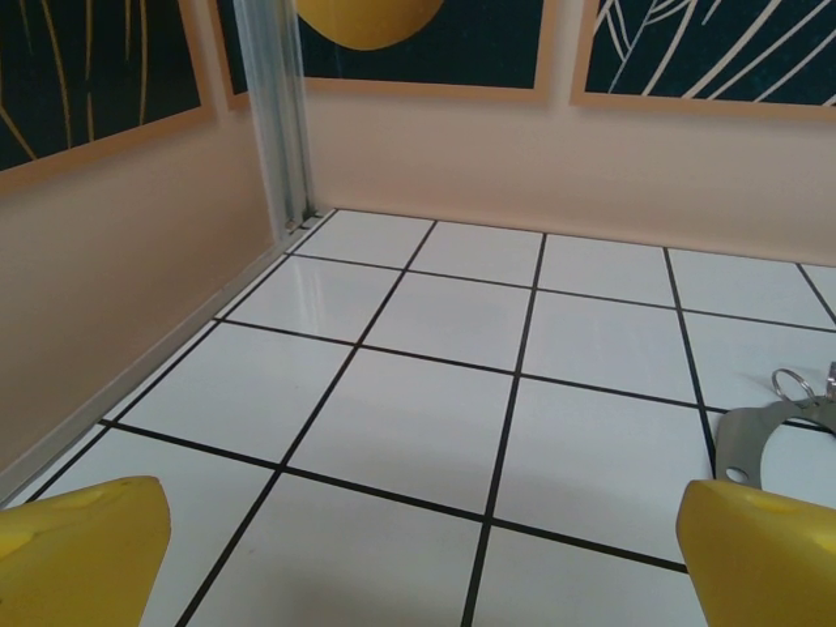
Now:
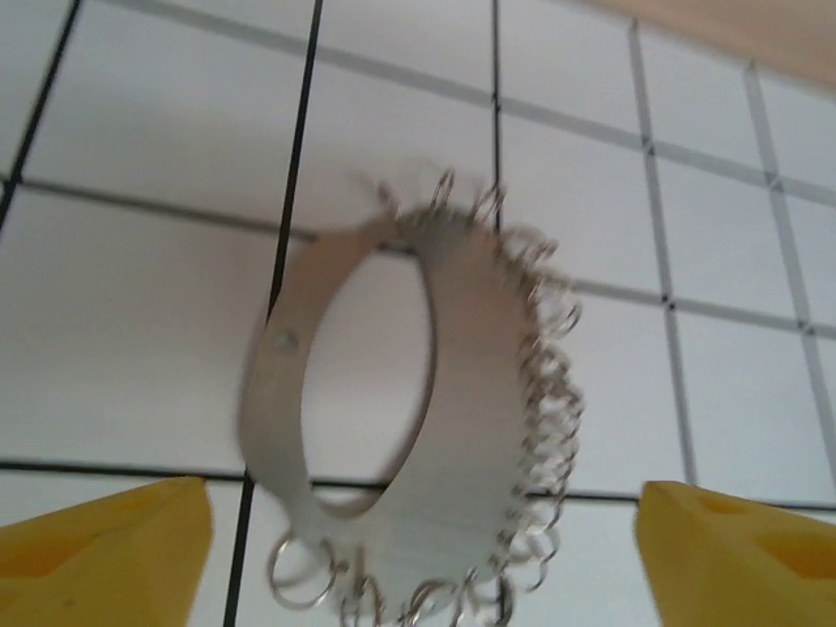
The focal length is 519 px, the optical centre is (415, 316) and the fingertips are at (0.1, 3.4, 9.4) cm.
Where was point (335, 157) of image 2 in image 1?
[723, 364]
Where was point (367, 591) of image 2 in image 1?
out of view
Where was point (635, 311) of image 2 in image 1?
out of view
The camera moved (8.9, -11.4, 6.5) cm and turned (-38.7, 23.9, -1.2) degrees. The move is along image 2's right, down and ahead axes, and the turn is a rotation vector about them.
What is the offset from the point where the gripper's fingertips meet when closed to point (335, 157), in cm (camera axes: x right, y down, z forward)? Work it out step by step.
Match in image 1: (723, 364)
Lens distortion: small
Without the rotation = (723, 364) rotated by (38.7, -23.9, 1.2) degrees = (501, -4)
Shift in x = 501 - 335 = 166 px
Pixels from centre = 501 - 415 = 86 px
Depth = (focal length × move right - pixels from centre × move ahead) / shift = (519 × 8.9 - 86 × 6.5) / 166 = (4619.1 - 559) / 166 = 4060.1 / 166 = 24.5 cm
Right of the camera = (x - centre x) × depth / focal length = (335 - 415) × 24.5 / 519 = -3.8 cm
Down from the camera = (y - centre y) × depth / focal length = (157 - 316) × 24.5 / 519 = -7.5 cm
From the fingertips = (right, down, depth) - fingertips = (-3.8, -7.5, 24.5) - (0.1, 3.4, 9.4) = (-3.9, -10.9, 15.1) cm
Would closing now pinch that exact spot? no
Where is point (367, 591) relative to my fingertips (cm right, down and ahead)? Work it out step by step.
Match in image 1: out of view, so can't triangulate
Estimated depth ≈ 18.6 cm
Right of the camera = (x - centre x) × depth / focal length = (367 - 415) × 18.6 / 519 = -1.7 cm
Down from the camera = (y - centre y) × depth / focal length = (591 - 316) × 18.6 / 519 = 9.9 cm
From the fingertips = (right, down, depth) - fingertips = (-1.7, 9.9, 18.6) - (0.1, 3.4, 9.4) = (-1.8, 6.5, 9.2) cm
Would closing now pinch that exact spot? no
